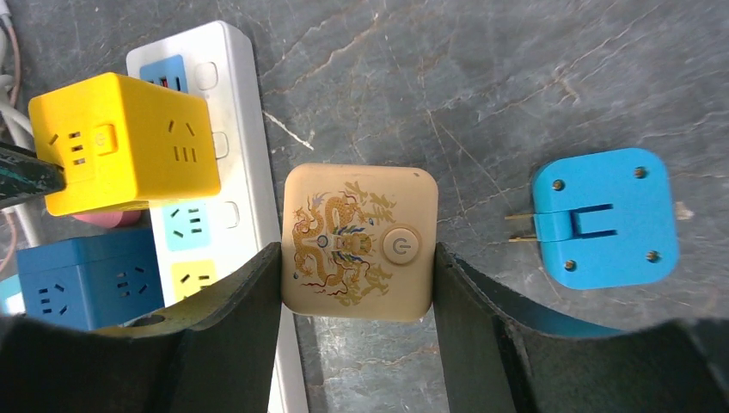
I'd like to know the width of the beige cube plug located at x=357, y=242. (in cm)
Probably around 5.4 cm.

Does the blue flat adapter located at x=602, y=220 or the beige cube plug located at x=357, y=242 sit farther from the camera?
That would be the blue flat adapter.

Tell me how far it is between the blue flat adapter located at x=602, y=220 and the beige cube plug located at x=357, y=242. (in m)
They're about 0.124 m apart.

